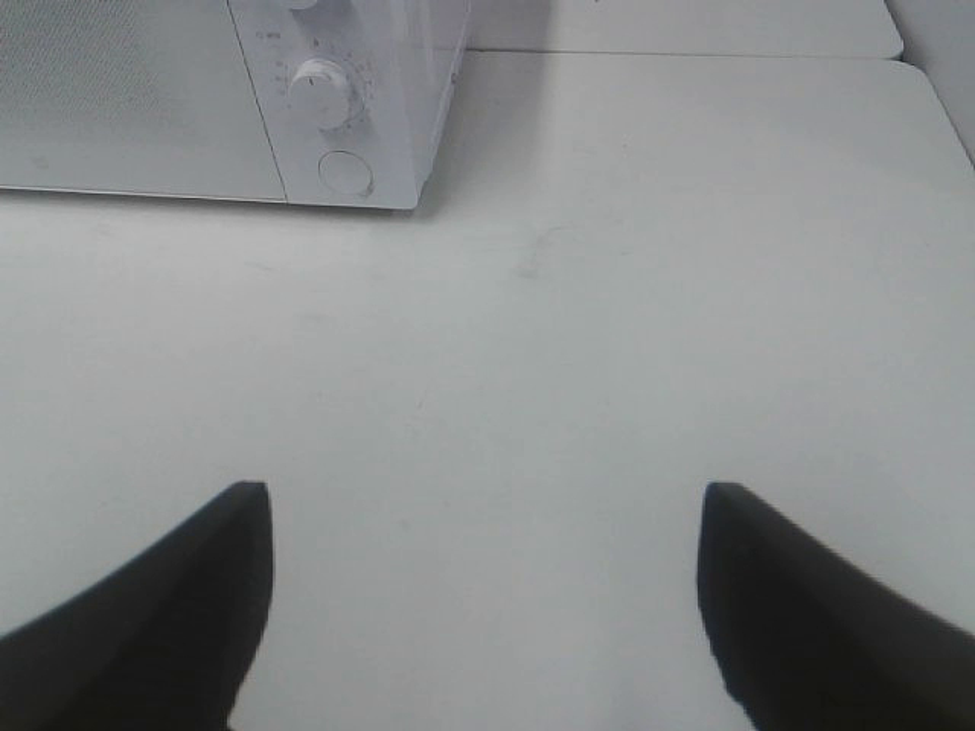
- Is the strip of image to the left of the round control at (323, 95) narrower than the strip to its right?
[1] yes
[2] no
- 1
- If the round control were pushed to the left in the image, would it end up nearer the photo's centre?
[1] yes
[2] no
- 2
